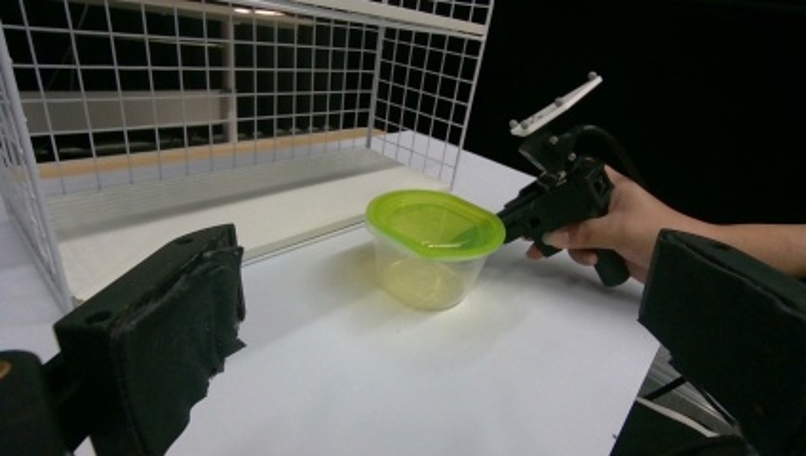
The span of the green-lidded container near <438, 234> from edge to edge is 9 cm.
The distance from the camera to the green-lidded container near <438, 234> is 36 cm.
